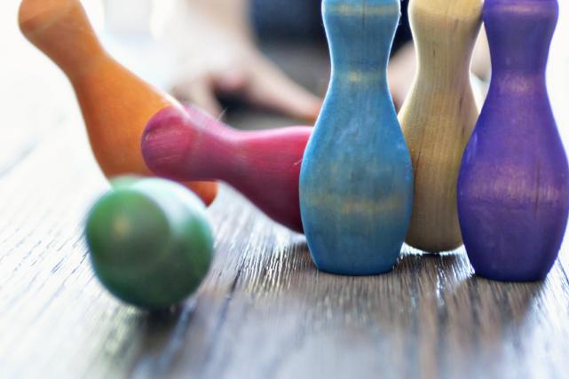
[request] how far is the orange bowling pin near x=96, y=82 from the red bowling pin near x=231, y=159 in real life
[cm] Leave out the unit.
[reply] 7.4
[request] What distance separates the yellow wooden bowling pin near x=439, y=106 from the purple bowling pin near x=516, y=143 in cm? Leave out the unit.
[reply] 4.3
